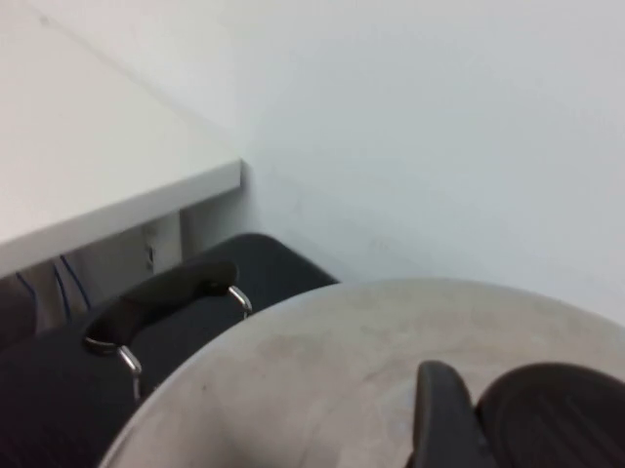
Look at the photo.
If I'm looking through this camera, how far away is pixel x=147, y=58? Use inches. 23.7
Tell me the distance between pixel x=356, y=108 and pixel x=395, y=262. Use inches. 4.8
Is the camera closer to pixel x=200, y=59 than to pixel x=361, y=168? no
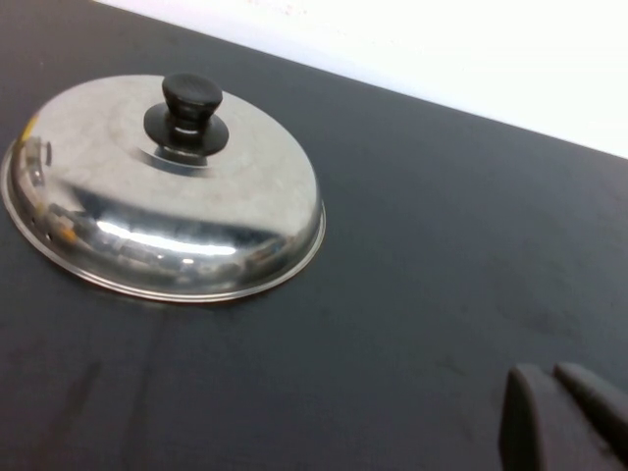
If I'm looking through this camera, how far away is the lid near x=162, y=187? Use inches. 11.5
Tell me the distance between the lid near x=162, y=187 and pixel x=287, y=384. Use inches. 4.5
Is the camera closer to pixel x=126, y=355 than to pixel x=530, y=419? no
